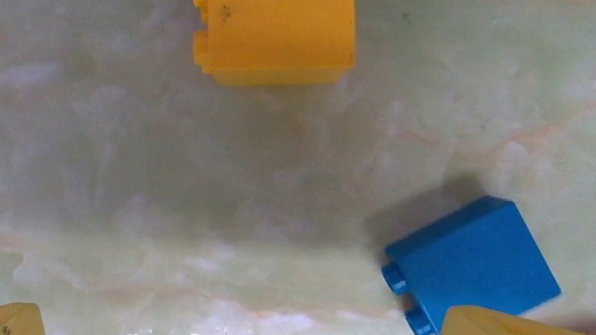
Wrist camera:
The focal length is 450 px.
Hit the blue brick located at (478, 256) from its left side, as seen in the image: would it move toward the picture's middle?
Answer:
no
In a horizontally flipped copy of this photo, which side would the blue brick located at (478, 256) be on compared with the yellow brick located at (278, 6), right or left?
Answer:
left
